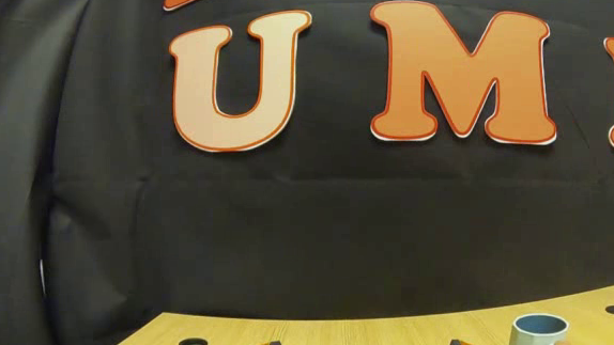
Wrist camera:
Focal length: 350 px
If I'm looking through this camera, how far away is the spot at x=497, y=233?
about 560 mm

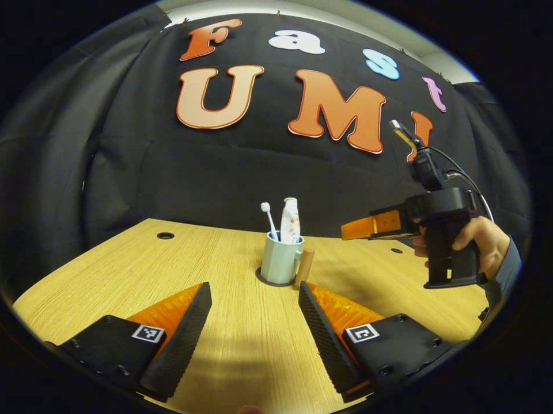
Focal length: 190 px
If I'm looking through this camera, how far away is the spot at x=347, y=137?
about 584 mm

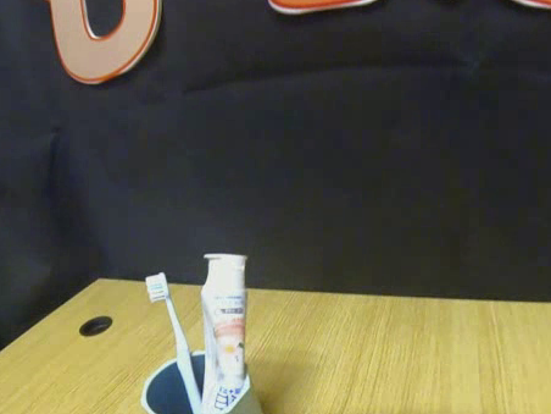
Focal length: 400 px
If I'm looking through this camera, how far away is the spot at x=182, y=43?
about 382 mm

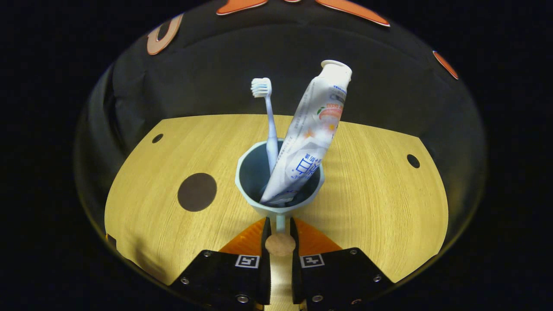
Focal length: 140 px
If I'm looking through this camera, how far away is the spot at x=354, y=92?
about 254 mm

